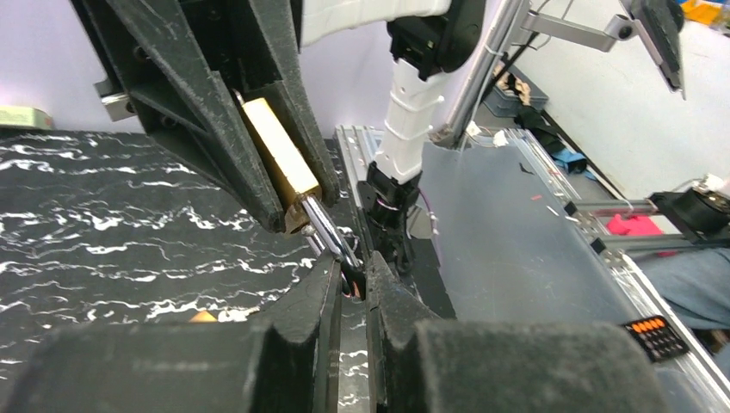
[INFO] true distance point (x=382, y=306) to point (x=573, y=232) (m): 0.872
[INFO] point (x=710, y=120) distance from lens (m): 1.874
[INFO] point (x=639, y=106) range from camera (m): 2.183
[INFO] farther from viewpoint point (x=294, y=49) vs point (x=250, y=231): point (x=250, y=231)
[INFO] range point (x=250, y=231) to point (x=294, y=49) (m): 0.537
